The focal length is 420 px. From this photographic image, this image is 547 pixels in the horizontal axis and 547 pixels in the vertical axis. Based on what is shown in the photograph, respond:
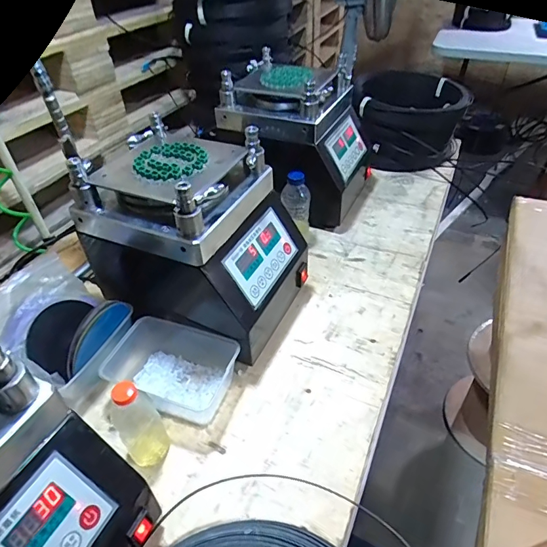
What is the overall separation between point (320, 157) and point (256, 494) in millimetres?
588

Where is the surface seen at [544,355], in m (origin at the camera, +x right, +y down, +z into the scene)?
(0.569, 0.173, 0.889)

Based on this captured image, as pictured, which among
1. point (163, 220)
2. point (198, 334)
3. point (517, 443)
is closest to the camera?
point (163, 220)

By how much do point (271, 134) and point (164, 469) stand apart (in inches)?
30.92

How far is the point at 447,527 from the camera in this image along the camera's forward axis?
4.077ft

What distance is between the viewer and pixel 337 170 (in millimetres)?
852

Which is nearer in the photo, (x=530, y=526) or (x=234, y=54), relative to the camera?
(x=530, y=526)

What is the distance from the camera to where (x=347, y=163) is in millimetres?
881

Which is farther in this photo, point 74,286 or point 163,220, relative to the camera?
point 74,286

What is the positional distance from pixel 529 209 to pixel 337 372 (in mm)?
881

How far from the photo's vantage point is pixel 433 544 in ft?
3.90

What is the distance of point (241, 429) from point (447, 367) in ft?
4.20

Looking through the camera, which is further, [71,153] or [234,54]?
[234,54]

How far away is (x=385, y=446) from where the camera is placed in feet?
4.55

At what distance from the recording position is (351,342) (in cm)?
70.0

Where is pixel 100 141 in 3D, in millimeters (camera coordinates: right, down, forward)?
(-443, -337, 1082)

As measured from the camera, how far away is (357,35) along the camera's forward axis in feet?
6.32

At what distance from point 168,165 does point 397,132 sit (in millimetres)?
666

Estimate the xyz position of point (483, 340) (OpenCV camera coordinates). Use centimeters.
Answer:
(61.7, 19.6, 124.7)

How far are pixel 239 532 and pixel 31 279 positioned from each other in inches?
17.47

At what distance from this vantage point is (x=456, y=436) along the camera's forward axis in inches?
54.29

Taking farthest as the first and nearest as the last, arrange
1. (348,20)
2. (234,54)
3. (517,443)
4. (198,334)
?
1. (348,20)
2. (234,54)
3. (517,443)
4. (198,334)

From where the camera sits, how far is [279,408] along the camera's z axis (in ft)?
2.00
